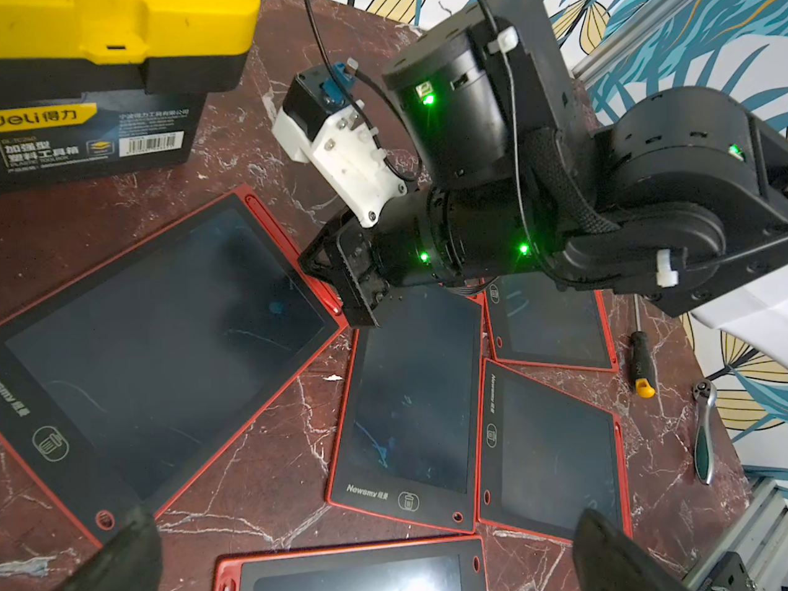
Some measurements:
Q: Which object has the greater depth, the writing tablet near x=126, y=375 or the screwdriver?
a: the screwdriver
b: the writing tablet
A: a
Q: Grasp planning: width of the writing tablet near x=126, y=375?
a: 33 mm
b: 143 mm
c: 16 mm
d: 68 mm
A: b
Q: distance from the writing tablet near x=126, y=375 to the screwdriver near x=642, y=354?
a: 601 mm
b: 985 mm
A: a
